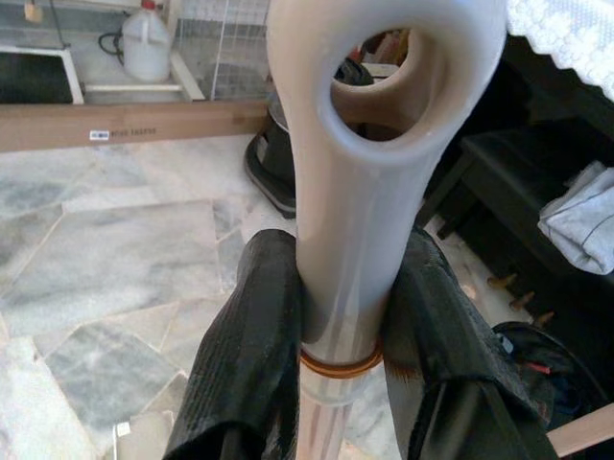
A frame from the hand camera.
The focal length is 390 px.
Guess how far the point at (422, 312) is from the lens. No need to be exact. Answer in a sentence.
Relative to the camera, the point at (422, 312) sits at a depth of 3 in.
Now determine: the point at (33, 403) or the point at (387, 196), which is farther from the camera? Answer in a sentence.
Between the point at (33, 403) and the point at (387, 196), the more distant from the lens is the point at (33, 403).
For my depth test, please say which of the point at (32, 393) and the point at (51, 123) is the farther object. Answer in a sentence.
In this photo, of the point at (32, 393) and the point at (51, 123), the more distant one is the point at (51, 123).
What is the depth value of the point at (97, 118)? No need to be exact. Answer in a sentence.
In camera coordinates, the point at (97, 118) has a depth of 43 in.
What's the camera depth reading for the point at (206, 229)? No need to be exact. Answer in a sentence.
In camera coordinates, the point at (206, 229) has a depth of 42 in.
How far does the point at (33, 403) sit from the point at (51, 123)? No need to be exact. Answer in a sentence.
The distance from the point at (51, 123) to the point at (33, 403) is 28 in.
